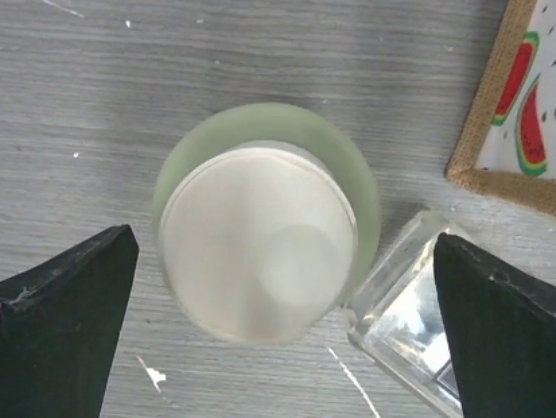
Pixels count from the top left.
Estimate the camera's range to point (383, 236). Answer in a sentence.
The distance between the lens and point (383, 236) is 28.0 cm.

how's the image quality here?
Slightly soft, but well enough lit

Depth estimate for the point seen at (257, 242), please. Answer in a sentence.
Judging by eye, the point seen at (257, 242) is 12.1 cm from the camera.

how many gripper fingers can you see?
Two gripper fingers are visible.

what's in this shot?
A top-down view of a round white object on or over a pale green round one on a grey wood-grain surface, with a clear plastic item, part of a watermelon-print piece and two dark gripper fingers around it.

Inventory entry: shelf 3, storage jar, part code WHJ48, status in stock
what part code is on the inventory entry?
WHJ48

